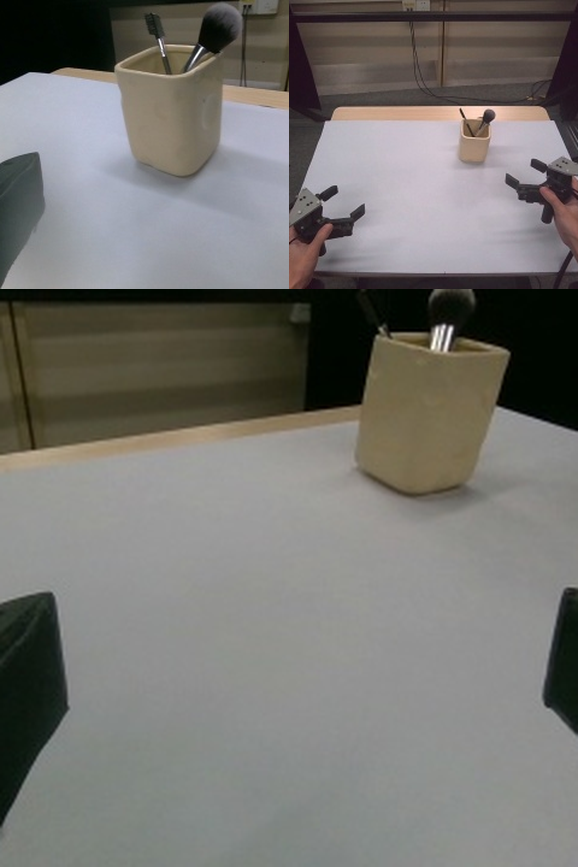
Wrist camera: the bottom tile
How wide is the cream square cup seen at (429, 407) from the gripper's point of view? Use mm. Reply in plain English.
The width across the cream square cup seen at (429, 407) works out to 100 mm.
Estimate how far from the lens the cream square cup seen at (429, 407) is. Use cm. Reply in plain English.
The depth of the cream square cup seen at (429, 407) is 37.5 cm.
